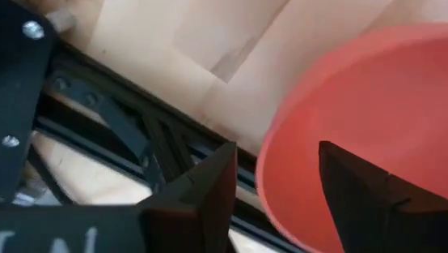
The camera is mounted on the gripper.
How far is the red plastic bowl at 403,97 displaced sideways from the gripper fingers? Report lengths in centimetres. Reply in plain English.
The sideways correction needed to align the end effector with the red plastic bowl at 403,97 is 8.4 cm to the right.

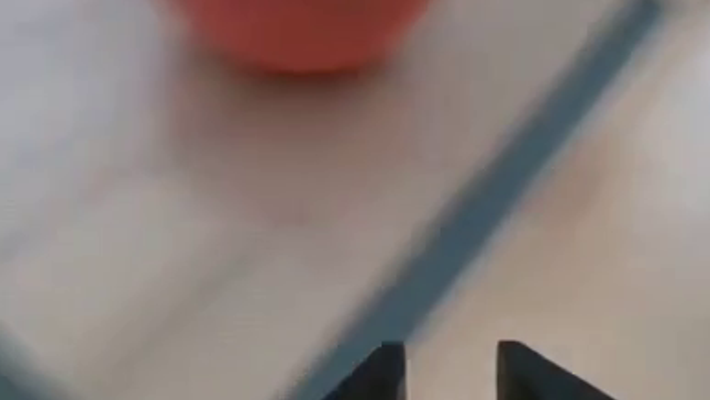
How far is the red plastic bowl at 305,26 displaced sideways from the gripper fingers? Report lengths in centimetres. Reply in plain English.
The sideways correction needed to align the end effector with the red plastic bowl at 305,26 is 4.6 cm to the left.

